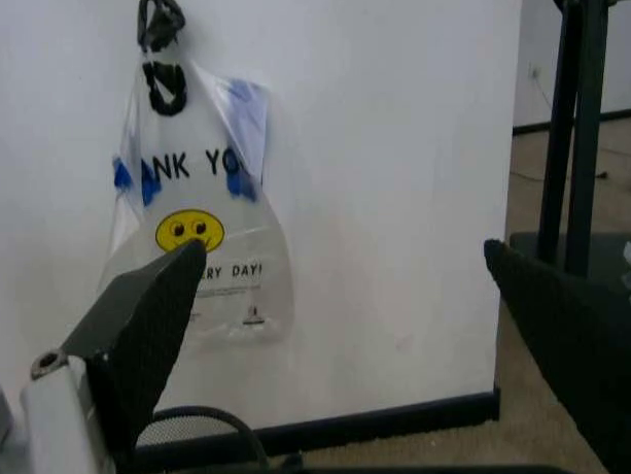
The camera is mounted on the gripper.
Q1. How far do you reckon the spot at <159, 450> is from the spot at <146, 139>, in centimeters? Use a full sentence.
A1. As the crow flies, the spot at <159, 450> to the spot at <146, 139> is 44.5 centimeters.

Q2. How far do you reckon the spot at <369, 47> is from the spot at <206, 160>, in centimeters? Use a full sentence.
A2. As the crow flies, the spot at <369, 47> to the spot at <206, 160> is 26.9 centimeters.

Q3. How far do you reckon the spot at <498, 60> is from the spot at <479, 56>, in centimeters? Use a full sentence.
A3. As the crow flies, the spot at <498, 60> to the spot at <479, 56> is 3.1 centimeters.

